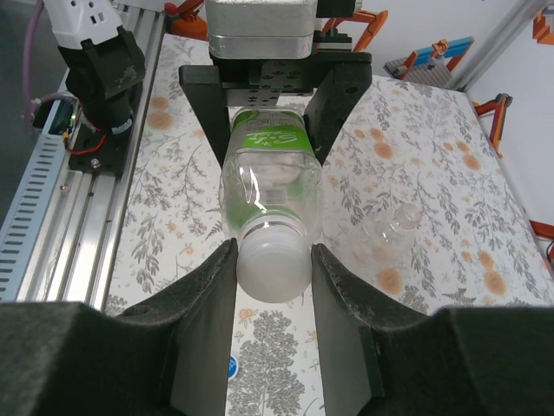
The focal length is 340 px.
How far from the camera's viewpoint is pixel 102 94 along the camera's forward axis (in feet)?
1.396

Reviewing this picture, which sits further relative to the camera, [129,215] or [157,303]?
[129,215]

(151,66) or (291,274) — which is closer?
(291,274)

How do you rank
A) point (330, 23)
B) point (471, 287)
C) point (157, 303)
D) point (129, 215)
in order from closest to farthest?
1. point (157, 303)
2. point (129, 215)
3. point (471, 287)
4. point (330, 23)

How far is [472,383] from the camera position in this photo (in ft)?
0.107

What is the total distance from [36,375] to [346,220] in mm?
528

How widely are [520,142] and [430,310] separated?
46.8cm

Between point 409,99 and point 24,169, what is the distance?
2.390ft

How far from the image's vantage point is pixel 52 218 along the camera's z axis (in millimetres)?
431

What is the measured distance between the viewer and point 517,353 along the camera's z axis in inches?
1.23

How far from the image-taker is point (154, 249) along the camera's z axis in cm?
44.3

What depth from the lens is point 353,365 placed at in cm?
6.6

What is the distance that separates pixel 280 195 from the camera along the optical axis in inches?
7.06

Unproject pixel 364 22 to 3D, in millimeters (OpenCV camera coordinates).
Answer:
(190, -404, 735)

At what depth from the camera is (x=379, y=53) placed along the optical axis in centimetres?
80.6

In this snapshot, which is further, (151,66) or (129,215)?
(151,66)

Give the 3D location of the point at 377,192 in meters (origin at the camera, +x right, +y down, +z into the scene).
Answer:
(0.173, -0.027, 0.589)

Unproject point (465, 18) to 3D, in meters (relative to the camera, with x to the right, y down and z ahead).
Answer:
(0.414, -0.415, 0.737)

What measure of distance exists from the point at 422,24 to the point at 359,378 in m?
0.869

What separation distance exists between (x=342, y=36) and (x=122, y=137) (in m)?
0.416

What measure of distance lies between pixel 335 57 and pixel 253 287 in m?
0.128

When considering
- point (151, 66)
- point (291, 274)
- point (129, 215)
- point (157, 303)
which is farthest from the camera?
point (151, 66)

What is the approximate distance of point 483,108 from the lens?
0.817 meters
